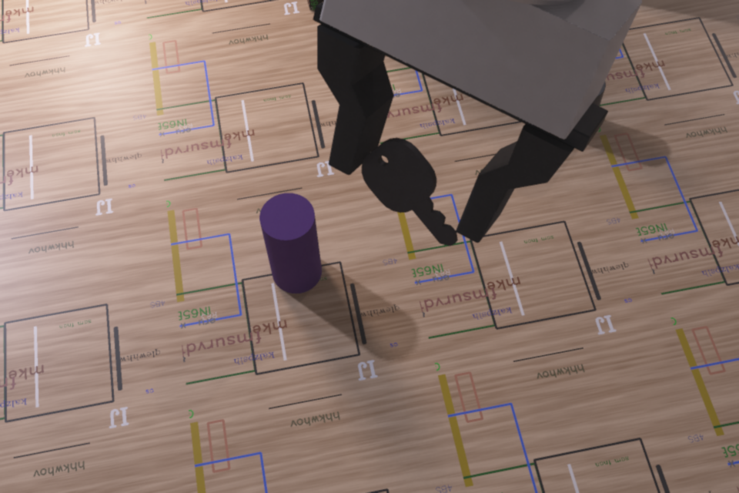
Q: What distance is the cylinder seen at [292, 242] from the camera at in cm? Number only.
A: 62.6
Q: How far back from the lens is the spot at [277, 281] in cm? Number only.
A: 68.6
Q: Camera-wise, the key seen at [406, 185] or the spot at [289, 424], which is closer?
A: key seen at [406, 185]
